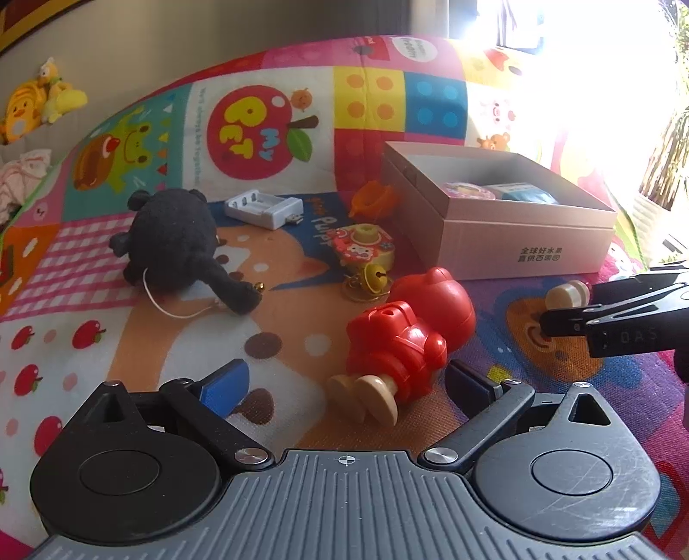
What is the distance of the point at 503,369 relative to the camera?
17.0cm

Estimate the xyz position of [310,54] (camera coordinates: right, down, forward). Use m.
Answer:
(-0.048, -0.329, 0.372)

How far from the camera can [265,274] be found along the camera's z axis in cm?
24.7

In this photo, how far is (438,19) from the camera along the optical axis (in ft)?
1.697

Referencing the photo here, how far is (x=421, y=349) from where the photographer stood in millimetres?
131

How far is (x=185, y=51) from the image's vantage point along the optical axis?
0.845 metres

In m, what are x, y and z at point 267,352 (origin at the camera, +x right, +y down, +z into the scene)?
(-0.045, 0.040, 0.183)

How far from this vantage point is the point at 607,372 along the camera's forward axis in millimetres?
159

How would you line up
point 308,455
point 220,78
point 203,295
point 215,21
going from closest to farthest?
1. point 308,455
2. point 203,295
3. point 220,78
4. point 215,21

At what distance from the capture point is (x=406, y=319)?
137 millimetres

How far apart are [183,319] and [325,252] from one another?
130mm

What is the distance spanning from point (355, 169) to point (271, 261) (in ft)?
0.695

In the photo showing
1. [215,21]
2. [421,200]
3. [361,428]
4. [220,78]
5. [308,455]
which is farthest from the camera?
[215,21]

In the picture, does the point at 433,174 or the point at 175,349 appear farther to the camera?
the point at 433,174

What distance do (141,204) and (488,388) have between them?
10.11 inches

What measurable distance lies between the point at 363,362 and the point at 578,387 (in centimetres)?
8.6

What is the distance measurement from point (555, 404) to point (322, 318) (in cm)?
15.2

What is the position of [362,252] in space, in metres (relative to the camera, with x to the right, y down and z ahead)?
(0.013, -0.024, 0.236)

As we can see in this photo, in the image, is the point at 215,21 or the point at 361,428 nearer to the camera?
the point at 361,428

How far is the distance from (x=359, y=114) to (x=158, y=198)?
288 mm

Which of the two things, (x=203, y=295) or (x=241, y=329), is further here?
(x=203, y=295)

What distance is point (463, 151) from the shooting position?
0.366 m

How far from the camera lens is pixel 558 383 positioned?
158mm
